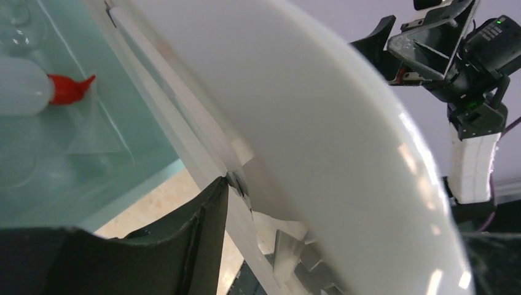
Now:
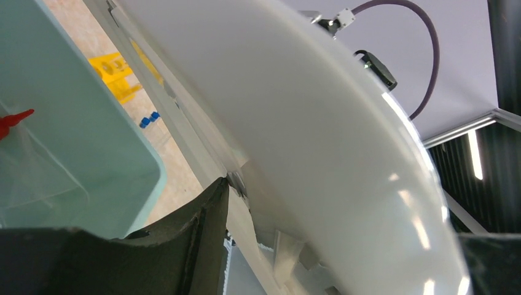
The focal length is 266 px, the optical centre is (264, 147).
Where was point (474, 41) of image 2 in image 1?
out of view
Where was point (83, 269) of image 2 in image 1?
on the gripper
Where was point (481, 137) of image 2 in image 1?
out of view
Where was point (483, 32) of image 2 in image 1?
out of view
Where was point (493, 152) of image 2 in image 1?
out of view
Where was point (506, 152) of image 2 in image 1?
out of view
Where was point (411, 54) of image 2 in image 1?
out of view
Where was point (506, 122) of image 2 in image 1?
out of view
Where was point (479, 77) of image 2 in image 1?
out of view
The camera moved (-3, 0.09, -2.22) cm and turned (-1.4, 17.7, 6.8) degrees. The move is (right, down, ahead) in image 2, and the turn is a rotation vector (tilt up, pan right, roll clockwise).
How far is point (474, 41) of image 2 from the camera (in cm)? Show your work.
Same point in image 1: out of view, so can't triangulate
Depth ≈ 79.6 cm
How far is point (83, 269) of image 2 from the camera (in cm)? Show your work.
Same point in image 1: it moves with the camera, so can't triangulate
Depth ≈ 3.1 cm
